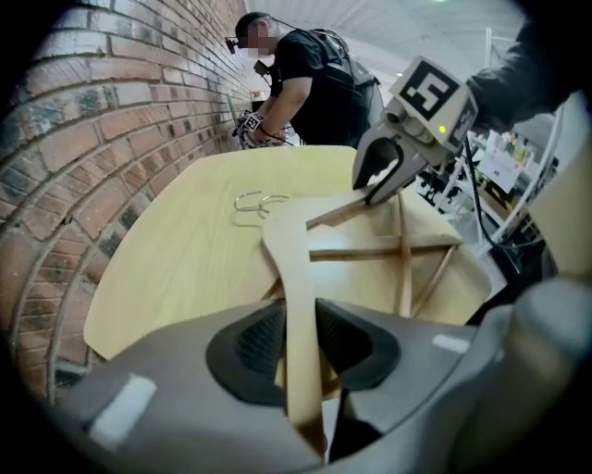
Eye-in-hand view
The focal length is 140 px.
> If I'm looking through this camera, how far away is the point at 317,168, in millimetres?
Around 311 millimetres.
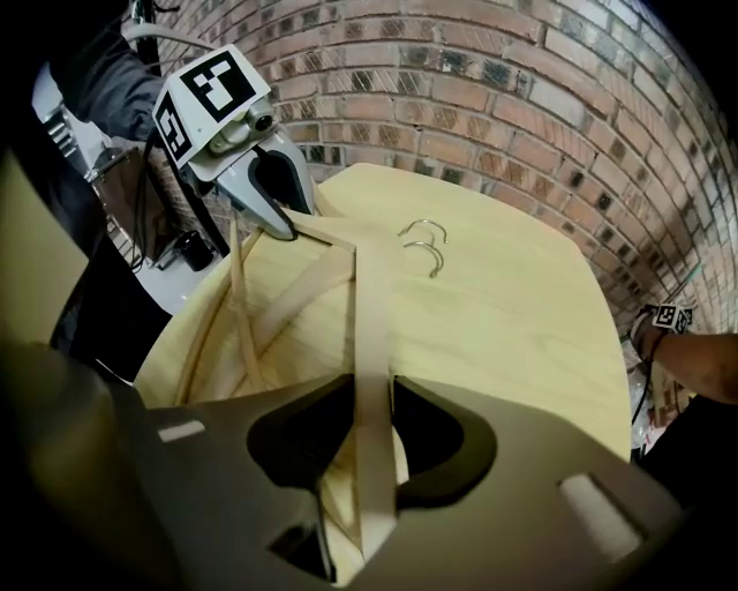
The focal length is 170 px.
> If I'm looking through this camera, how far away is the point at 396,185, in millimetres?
Around 306 millimetres.
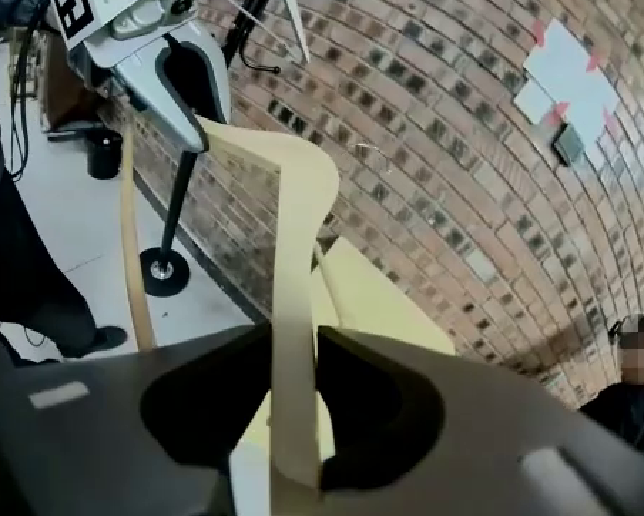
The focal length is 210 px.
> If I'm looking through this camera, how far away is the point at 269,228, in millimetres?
Around 833 millimetres.
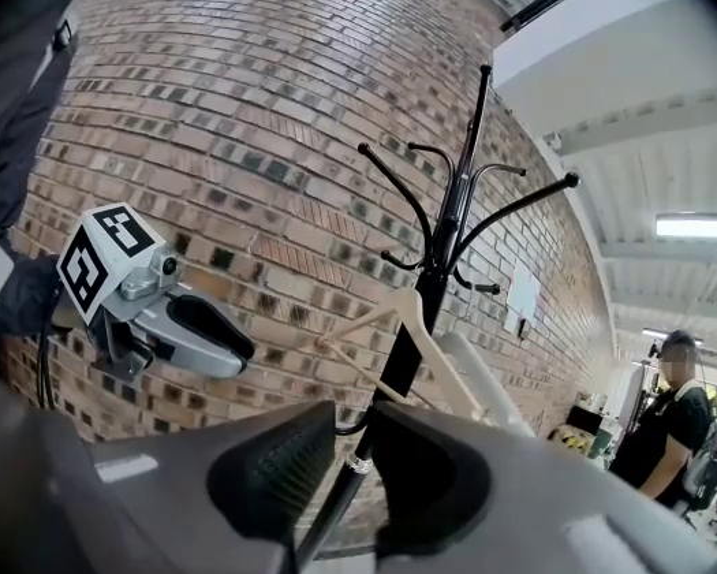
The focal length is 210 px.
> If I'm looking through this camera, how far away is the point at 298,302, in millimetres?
Around 476 millimetres.
